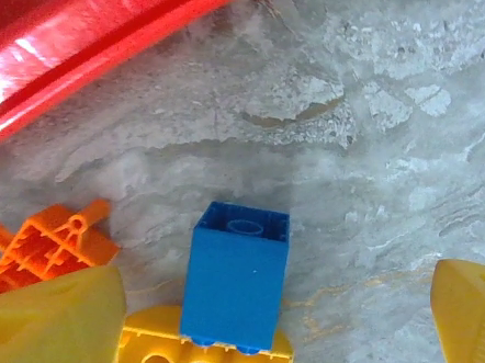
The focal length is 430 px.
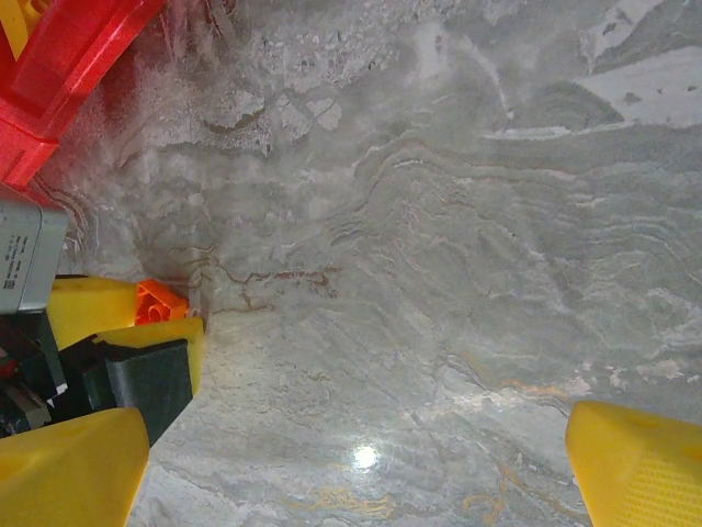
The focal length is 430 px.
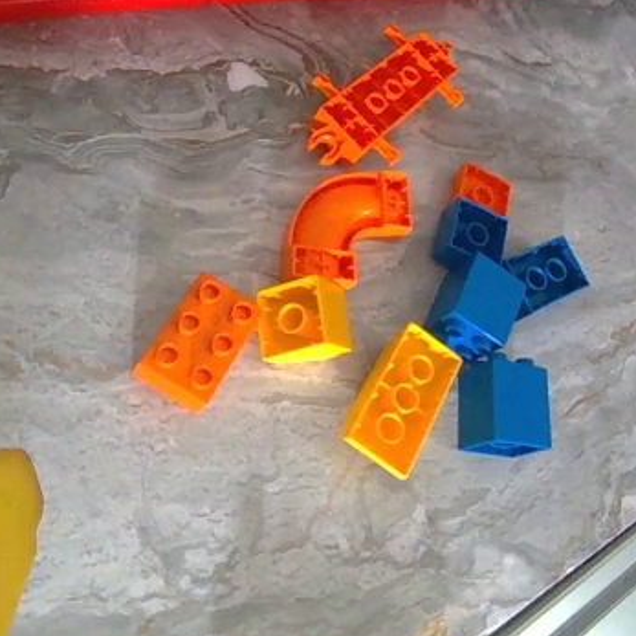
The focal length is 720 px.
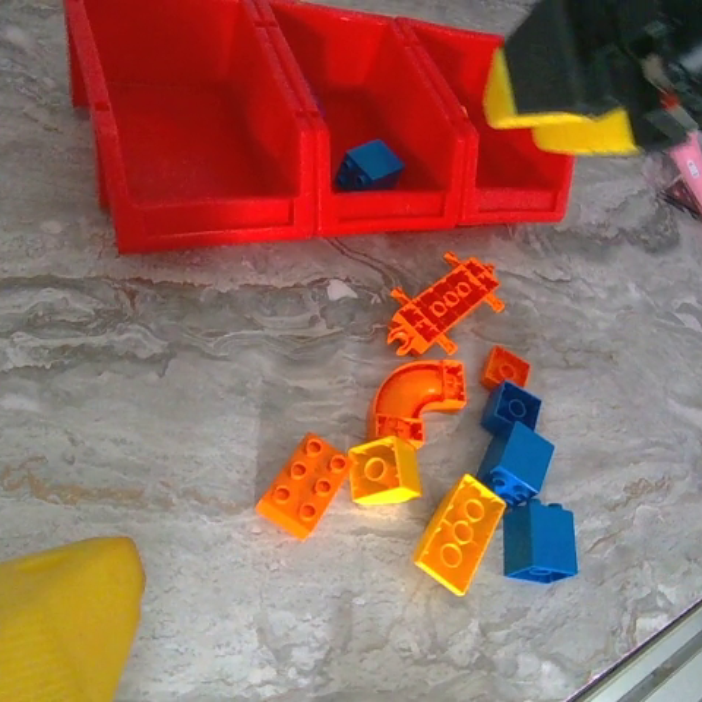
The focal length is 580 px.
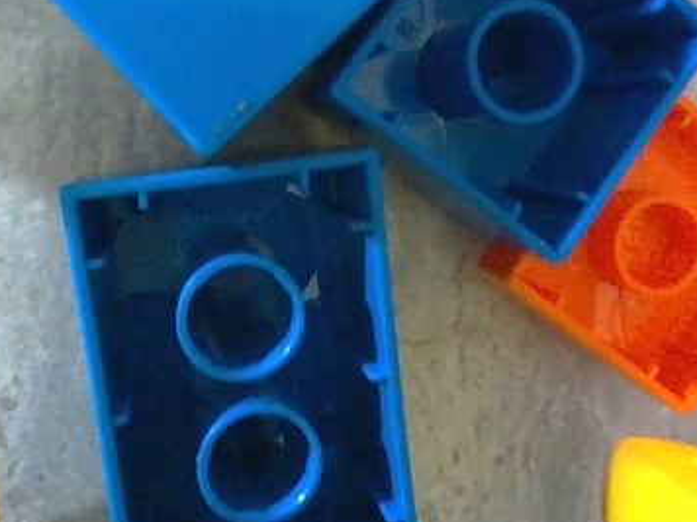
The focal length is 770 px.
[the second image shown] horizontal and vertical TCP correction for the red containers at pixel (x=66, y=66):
Left 13.0cm and up 7.1cm
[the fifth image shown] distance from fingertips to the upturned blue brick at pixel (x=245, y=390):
1.7cm
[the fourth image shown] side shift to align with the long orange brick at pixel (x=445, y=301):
Right 1.5cm
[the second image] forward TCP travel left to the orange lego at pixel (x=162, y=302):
13.6cm
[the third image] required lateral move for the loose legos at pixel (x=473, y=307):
Right
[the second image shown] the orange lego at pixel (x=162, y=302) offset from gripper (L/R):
Left 10.6cm
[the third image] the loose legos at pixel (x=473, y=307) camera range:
34.4cm
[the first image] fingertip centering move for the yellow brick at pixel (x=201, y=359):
Left 2.7cm and down 7.0cm
